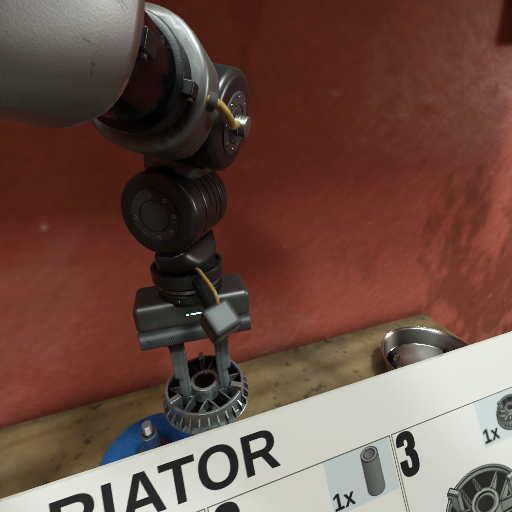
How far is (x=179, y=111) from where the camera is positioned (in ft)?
0.56

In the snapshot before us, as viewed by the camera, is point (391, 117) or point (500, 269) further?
point (500, 269)

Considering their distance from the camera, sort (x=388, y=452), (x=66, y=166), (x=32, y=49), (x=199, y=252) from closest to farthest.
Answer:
1. (x=32, y=49)
2. (x=388, y=452)
3. (x=199, y=252)
4. (x=66, y=166)

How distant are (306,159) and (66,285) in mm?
379

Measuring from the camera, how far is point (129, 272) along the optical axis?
44.0 cm

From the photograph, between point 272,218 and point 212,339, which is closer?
point 212,339

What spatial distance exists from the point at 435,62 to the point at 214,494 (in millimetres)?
594

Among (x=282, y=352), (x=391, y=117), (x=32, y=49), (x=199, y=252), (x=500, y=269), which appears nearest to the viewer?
(x=32, y=49)

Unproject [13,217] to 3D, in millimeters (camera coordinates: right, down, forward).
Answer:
(-288, -46, 371)

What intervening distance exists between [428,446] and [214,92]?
0.780 feet

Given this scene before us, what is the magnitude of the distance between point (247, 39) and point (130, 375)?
0.51m

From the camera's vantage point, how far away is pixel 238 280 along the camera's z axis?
0.33 meters

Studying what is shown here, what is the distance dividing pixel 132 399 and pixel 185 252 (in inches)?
13.90

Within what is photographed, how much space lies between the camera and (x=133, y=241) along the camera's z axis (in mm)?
426

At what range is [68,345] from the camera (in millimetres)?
450

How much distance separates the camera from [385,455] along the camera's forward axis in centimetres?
16.7

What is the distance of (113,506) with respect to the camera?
0.13 meters

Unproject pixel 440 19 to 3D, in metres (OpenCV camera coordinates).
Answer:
(0.265, -0.340, 0.449)

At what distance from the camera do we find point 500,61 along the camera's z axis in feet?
1.66

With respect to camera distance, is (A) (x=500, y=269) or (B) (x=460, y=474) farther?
(A) (x=500, y=269)

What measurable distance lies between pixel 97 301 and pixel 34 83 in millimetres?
409

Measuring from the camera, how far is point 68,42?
0.08 meters

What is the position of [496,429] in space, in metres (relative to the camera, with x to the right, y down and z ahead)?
(0.144, 0.104, 0.187)
